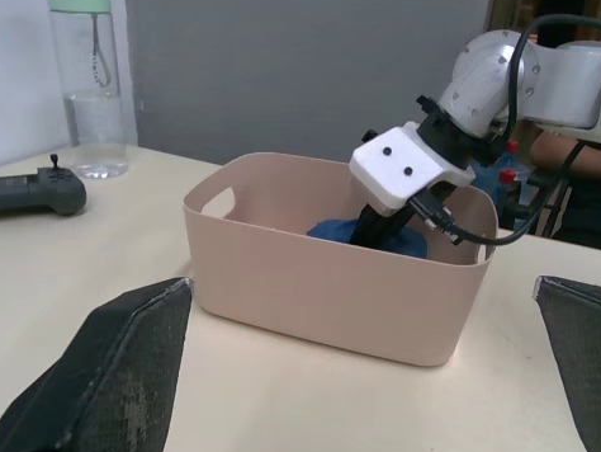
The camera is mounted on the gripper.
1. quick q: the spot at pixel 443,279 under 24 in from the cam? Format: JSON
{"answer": true}
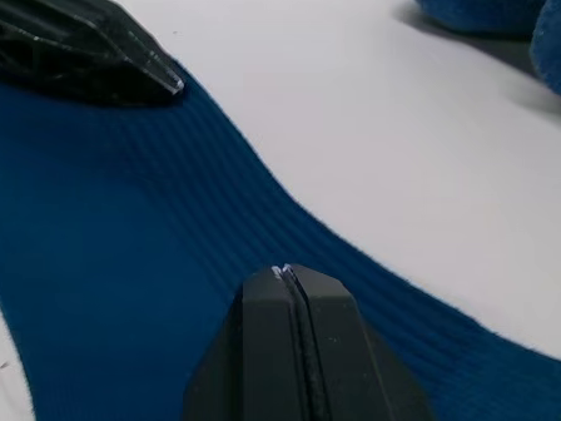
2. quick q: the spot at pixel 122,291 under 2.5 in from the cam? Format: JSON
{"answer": false}
